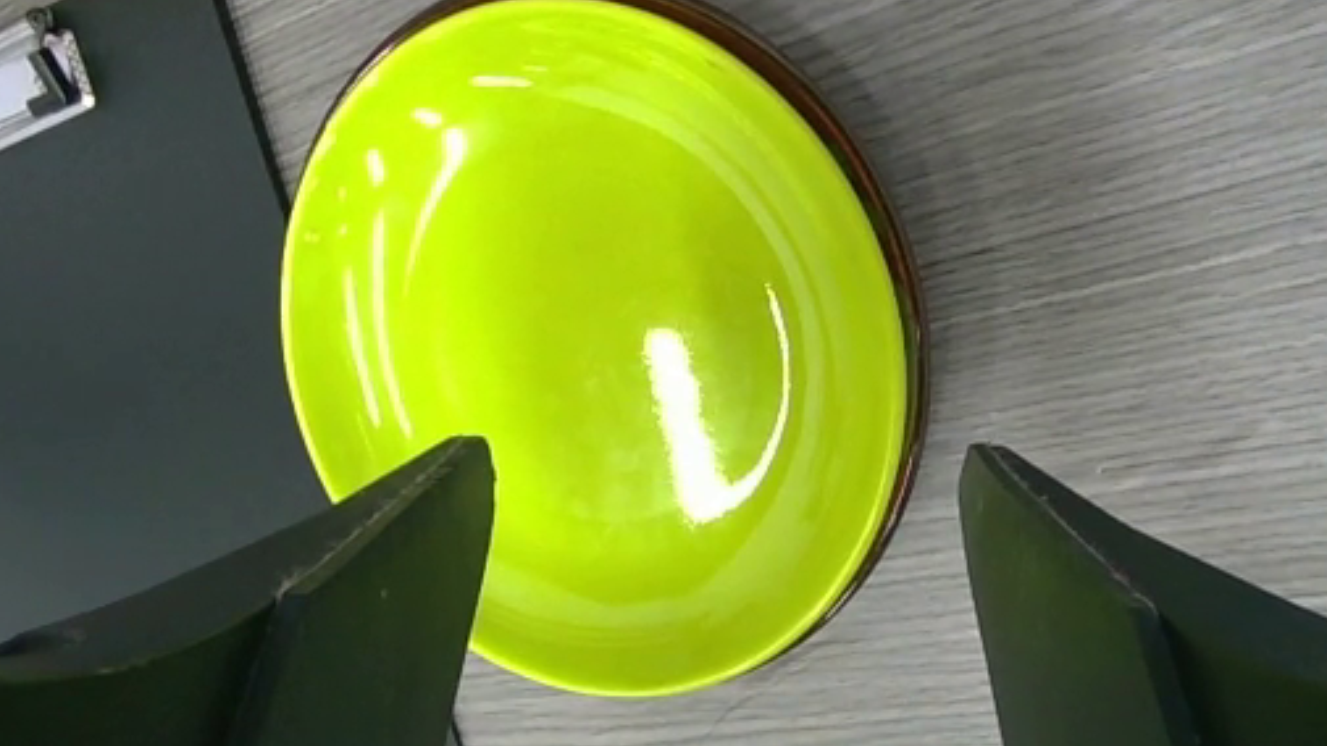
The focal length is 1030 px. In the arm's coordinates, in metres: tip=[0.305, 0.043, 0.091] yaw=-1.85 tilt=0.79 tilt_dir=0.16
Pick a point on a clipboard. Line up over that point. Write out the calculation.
Clipboard: pixel (95, 429)
Where the gripper would land: (834, 386)
Error right in the image: about -0.243 m
Error up in the image: about -0.041 m
Image right, in the arm's axes = (cos(yaw), sin(yaw)) = (cos(-1.85), sin(-1.85)) = (-0.276, -0.961)
Image up, in the arm's axes = (-sin(yaw), cos(yaw)) = (0.961, -0.276)
Move = error right * image right + error up * image up = -0.243 * (-0.276, -0.961) + (-0.041) * (0.961, -0.276) = (0.028, 0.245) m
Goal = tip + move = (0.305, 0.043) + (0.028, 0.245) = (0.333, 0.288) m
Distance to move = sqrt(0.028^2 + 0.245^2) = 0.247 m
Lined up to begin with (within 0.02 m)? 0.247 >= 0.02, so no
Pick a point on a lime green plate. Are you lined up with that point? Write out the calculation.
Lime green plate: pixel (592, 245)
Where the gripper would land: (834, 386)
Error right in the image: about -0.058 m
Error up in the image: about 0.024 m
Image right, in the arm's axes = (cos(yaw), sin(yaw)) = (cos(-1.85), sin(-1.85)) = (-0.276, -0.961)
Image up, in the arm's axes = (-sin(yaw), cos(yaw)) = (0.961, -0.276)
Move = error right * image right + error up * image up = -0.058 * (-0.276, -0.961) + 0.024 * (0.961, -0.276) = (0.039, 0.049) m
Goal = tip + move = (0.305, 0.043) + (0.039, 0.049) = (0.344, 0.092) m
Distance to move = sqrt(0.039^2 + 0.049^2) = 0.063 m
Lined up (within 0.02 m)? 0.063 >= 0.02, so no
